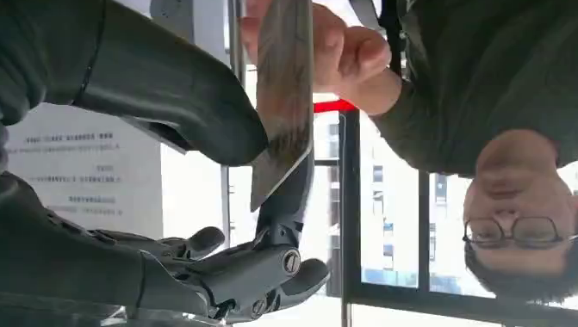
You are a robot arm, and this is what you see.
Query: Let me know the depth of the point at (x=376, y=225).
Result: 11.3 ft.
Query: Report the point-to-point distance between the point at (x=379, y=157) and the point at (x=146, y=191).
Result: 6.9 ft.
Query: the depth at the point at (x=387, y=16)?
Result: 3.8 ft.
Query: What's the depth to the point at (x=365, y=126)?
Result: 11.6 ft.
